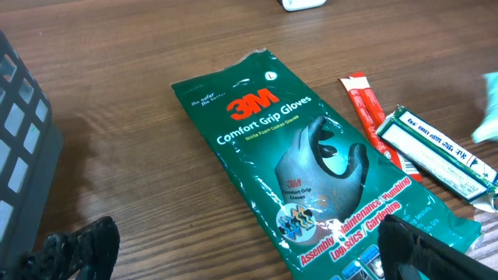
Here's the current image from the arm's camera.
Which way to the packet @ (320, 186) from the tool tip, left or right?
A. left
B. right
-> B
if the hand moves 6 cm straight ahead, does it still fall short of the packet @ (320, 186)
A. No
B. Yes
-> B
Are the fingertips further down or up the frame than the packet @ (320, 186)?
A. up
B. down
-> B
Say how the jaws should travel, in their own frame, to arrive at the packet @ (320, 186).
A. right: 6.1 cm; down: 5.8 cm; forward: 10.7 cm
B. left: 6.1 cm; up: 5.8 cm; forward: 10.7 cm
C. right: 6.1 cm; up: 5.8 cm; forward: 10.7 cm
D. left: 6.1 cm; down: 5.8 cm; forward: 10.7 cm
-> A
